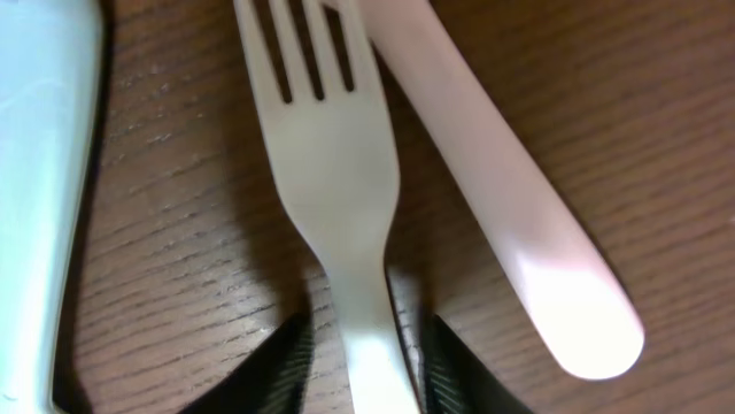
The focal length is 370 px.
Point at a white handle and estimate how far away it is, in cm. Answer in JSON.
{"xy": [572, 297], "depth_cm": 9.3}
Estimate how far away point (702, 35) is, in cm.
7.5
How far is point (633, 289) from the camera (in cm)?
9.6
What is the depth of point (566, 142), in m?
0.082
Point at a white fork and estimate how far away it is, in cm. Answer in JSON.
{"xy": [327, 136], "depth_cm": 7.8}
